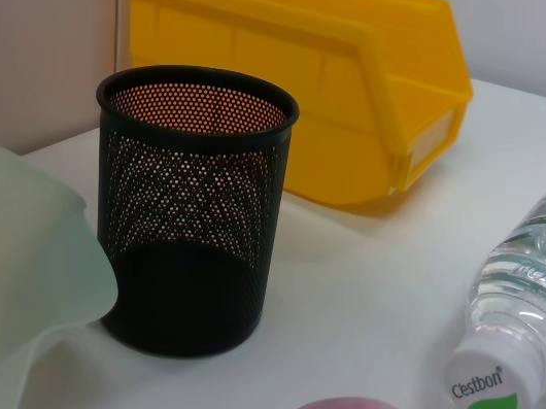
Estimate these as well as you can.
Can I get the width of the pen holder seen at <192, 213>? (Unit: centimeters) 7.6 centimeters
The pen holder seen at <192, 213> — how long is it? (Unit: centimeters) 12.9 centimeters
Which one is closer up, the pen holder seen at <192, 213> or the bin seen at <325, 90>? The pen holder
